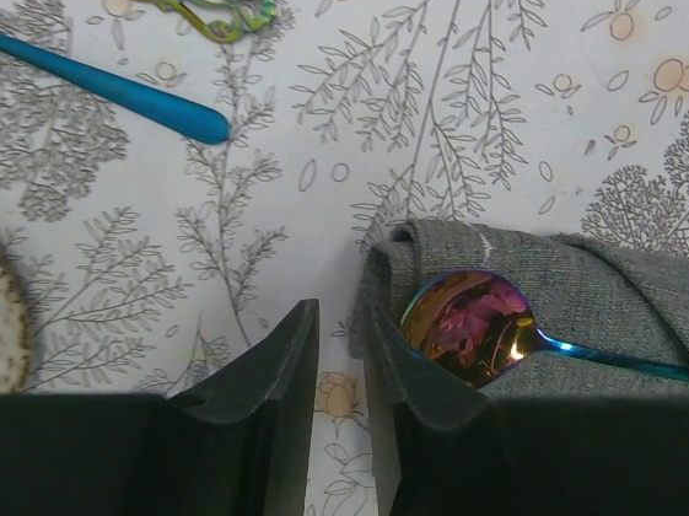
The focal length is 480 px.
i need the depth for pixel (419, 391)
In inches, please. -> roughly 3.2in
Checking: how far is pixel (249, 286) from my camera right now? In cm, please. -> roughly 17.4cm
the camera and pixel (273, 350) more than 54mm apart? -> yes
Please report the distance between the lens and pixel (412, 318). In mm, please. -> roughly 145mm
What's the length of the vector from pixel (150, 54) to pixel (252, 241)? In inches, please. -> roughly 2.8in
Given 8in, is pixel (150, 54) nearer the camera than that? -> yes
